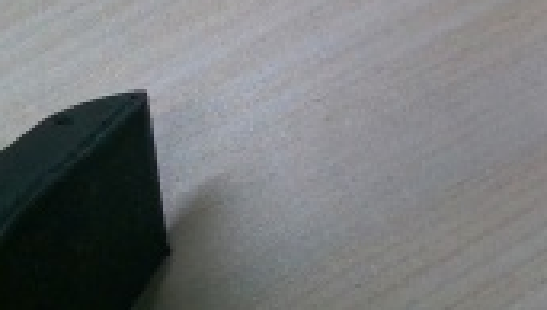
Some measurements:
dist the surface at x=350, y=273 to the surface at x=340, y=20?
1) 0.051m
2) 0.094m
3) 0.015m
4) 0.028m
1) 0.051m
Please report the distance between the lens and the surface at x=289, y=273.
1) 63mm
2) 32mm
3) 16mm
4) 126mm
4) 126mm
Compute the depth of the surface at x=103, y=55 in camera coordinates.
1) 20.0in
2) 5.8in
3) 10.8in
2) 5.8in
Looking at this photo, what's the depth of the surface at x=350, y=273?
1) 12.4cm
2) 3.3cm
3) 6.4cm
1) 12.4cm
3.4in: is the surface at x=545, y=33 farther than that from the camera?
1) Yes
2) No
1) Yes
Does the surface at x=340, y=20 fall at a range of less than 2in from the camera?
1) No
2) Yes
1) No
